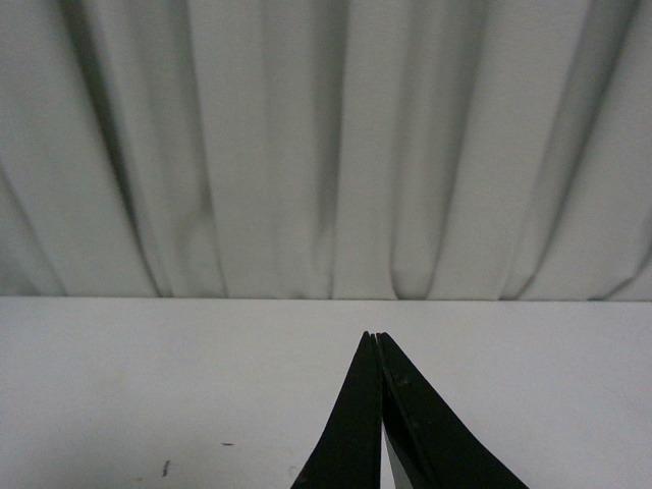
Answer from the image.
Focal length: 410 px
- Estimate how far from the lens pixel 439,20 is. (Unit: millimeters) No need to be exact. Reply in plain English.
- Somewhere near 355 mm.
- Tell me whether pixel 167,181 is closer to the camera than pixel 620,132. (yes/no)
- No.
- Let me know the depth of pixel 546,177. (Unit: millimeters) No need to be exact. Reply in plain English.
- 434 mm from the camera.
- Compute the depth of pixel 379,410 in camera coordinates. (Unit: millimeters) No need to be exact. Reply in plain English.
- Maybe 72 mm.
- Which of these two is further from the camera: pixel 396,86, pixel 141,158? Reply in plain English.
- Probably pixel 141,158.
- How much is the distance from pixel 439,20 to pixel 546,177, in millimeters? No need to be exact. Reply in plain English.
- It comes to 202 mm.
